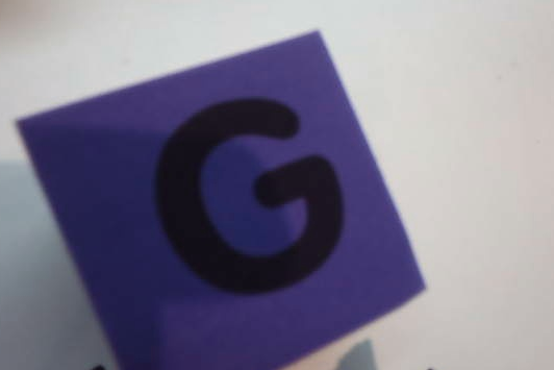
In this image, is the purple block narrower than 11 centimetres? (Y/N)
Y.
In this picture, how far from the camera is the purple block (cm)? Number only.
7.4
